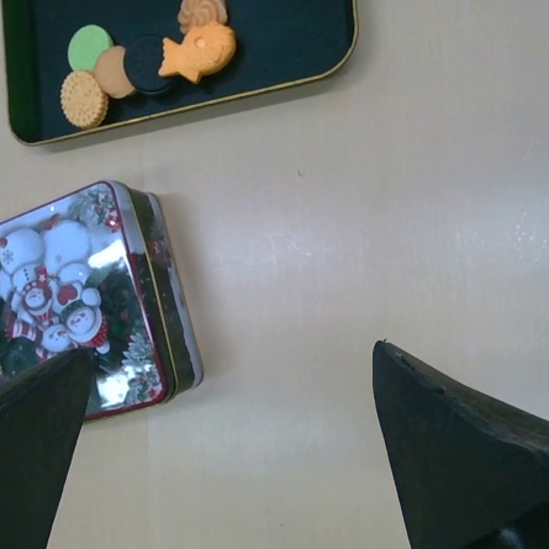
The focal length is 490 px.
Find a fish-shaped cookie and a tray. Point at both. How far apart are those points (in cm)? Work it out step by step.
Fish-shaped cookie: at (207, 49), depth ≈ 37.5 cm
Tray: at (295, 38), depth ≈ 37.1 cm
Difference in the image plane ≈ 6.8 cm
Depth difference = 37.5 − 37.1 = 0.4 cm
Straight-line distance = √(difference in the image plane² + depth difference²) = √(6.8² + 0.4²) = 6.8 cm
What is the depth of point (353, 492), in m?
0.36
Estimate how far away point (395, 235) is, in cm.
34.8
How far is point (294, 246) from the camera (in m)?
0.37
